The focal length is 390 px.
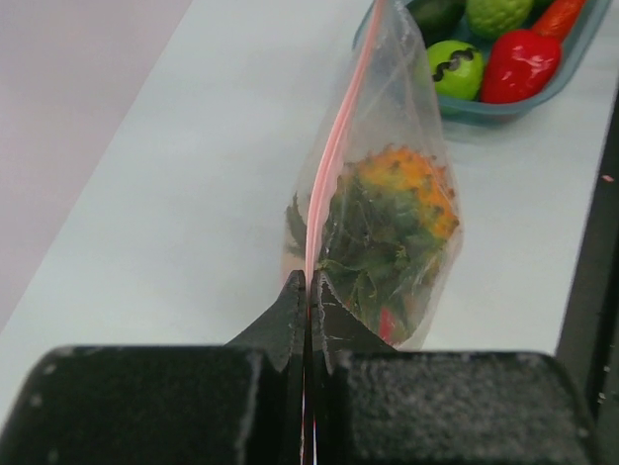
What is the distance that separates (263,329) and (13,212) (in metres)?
0.630

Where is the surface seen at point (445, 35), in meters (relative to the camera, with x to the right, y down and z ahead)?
(0.184, -0.266, 0.517)

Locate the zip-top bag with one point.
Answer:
(420,104)

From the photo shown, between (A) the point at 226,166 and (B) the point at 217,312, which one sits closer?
(B) the point at 217,312

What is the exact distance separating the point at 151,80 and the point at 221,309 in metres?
0.451

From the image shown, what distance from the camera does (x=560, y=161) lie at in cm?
43.7

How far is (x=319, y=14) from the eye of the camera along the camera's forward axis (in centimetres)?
62.7

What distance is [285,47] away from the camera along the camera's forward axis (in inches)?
24.50

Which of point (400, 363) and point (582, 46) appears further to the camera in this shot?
point (582, 46)

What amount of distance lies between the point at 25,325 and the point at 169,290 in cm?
24.2

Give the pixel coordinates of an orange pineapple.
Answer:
(404, 188)

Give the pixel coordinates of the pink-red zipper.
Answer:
(336,142)

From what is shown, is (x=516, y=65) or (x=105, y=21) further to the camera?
(x=105, y=21)

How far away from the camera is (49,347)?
53.8 centimetres

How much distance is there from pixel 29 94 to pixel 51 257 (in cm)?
24.0

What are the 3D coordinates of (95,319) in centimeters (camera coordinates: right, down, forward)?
(-29.7, 12.0, 53.4)

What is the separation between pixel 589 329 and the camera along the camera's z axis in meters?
0.372

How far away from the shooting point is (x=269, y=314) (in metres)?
0.102

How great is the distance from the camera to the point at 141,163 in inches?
24.44

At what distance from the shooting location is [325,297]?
0.381 feet
